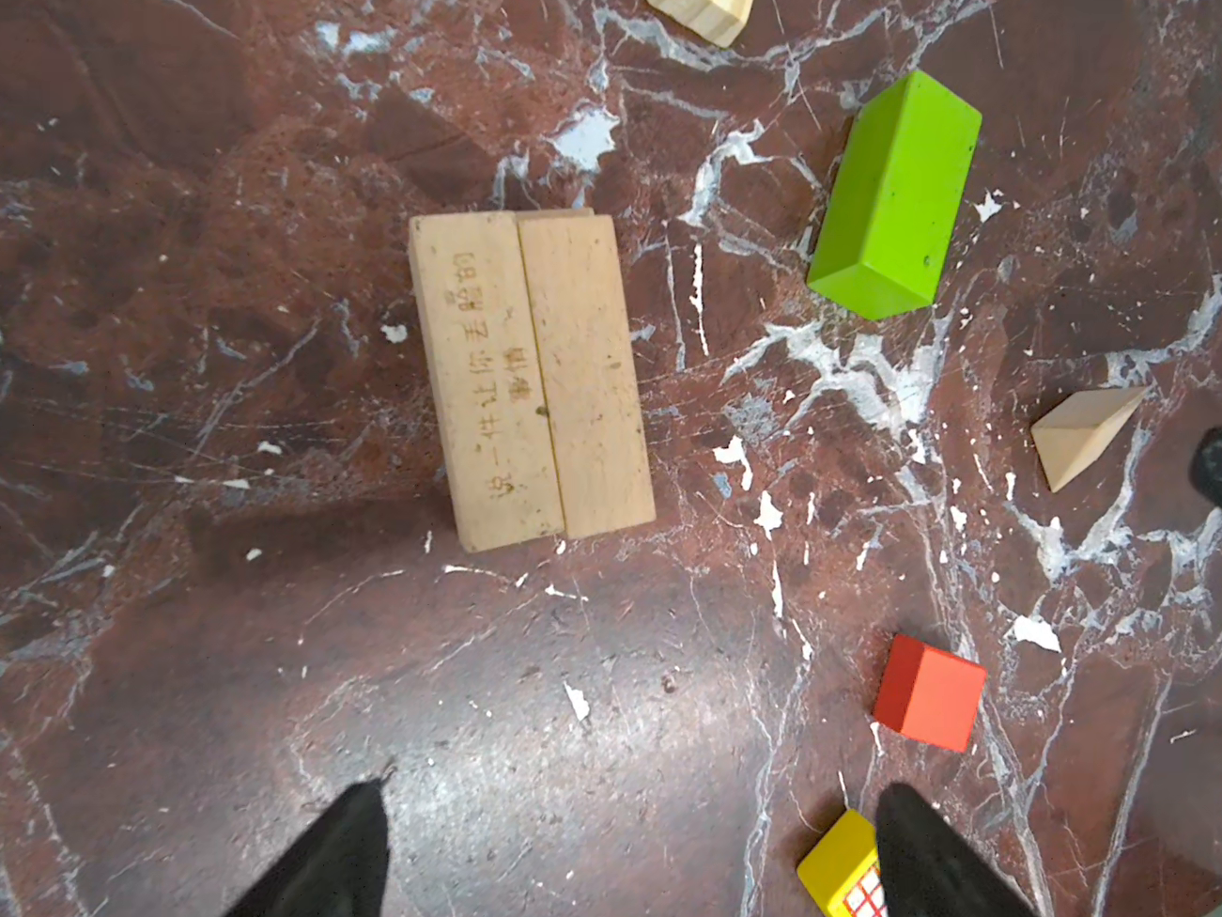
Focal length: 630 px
Query: From what you can see on screen, is the red cube at (927, 706) up or down from the lime-green bar?
A. up B. down
Result: B
Query: In the image, is the yellow patterned cube at (840, 870) down or up with respect to the red cube at (927, 706)?
A. down B. up
Result: A
Query: Is the gripper opening of 2 centimetres wide enough to fit around the red cube at (927, 706)?
A. No B. Yes
Result: A
